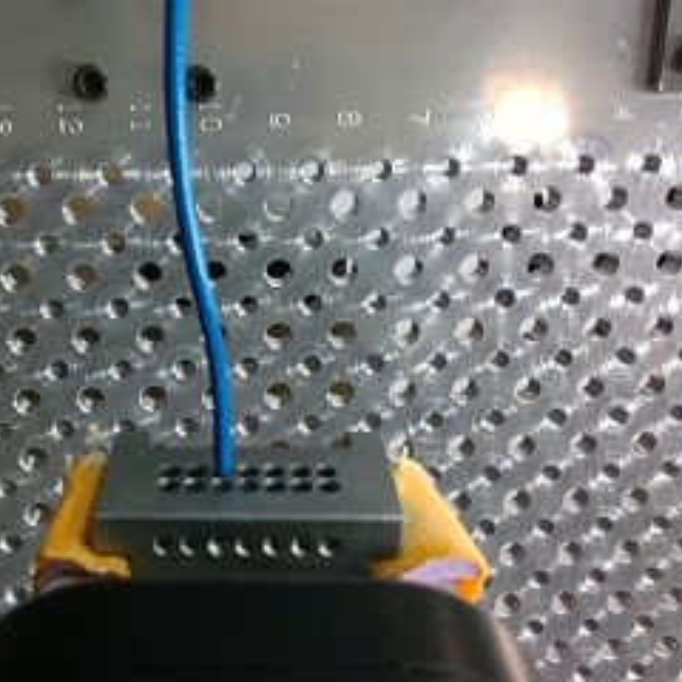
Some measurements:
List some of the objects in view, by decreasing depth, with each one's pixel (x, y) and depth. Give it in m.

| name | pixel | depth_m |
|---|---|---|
| black screw | [92, 83] | 0.242 |
| black screw | [203, 83] | 0.241 |

